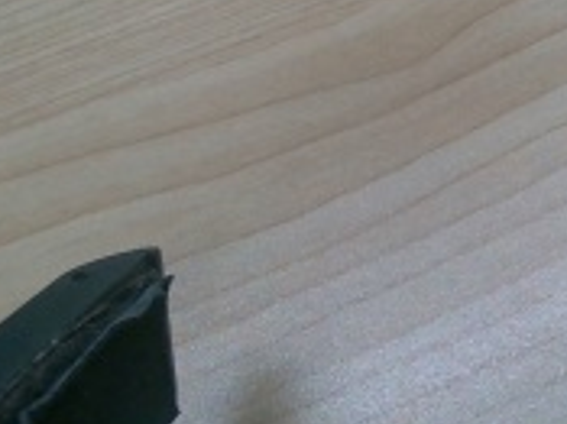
Taking depth into account, the surface at (21, 17) and the surface at (69, 260) are 6.3 cm apart.
Judging by eye, the surface at (21, 17) is 17.1 cm from the camera.
In camera coordinates, the surface at (82, 189) has a depth of 14.6 cm.
Subtracting the depth of the surface at (170, 380) from that of the surface at (69, 260) gives 4.7 cm.
The distance of the surface at (37, 8) from the surface at (82, 189) is about 5.1 cm.
The surface at (24, 53) is at a depth of 16.6 cm.
The distance between the camera and the surface at (37, 8) comes out to 17.1 cm.
